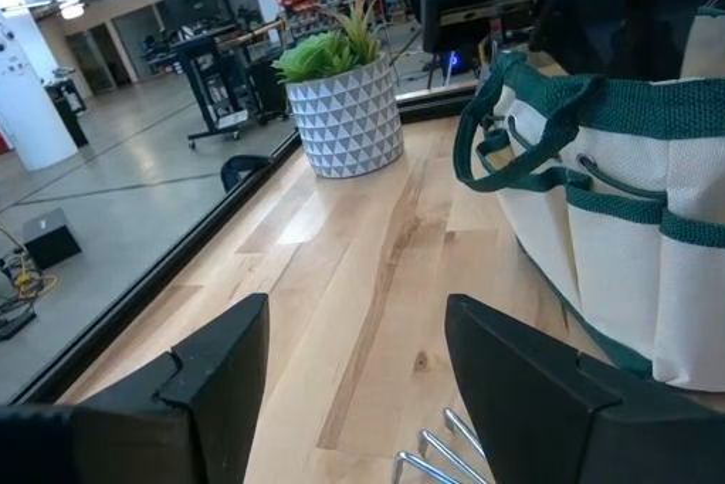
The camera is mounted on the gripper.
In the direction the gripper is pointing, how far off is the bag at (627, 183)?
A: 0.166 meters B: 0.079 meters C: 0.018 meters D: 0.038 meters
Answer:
B
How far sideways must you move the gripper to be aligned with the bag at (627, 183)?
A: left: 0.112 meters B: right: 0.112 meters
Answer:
B
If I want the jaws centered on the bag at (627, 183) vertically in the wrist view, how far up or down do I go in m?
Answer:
Up: 0.012 meters.
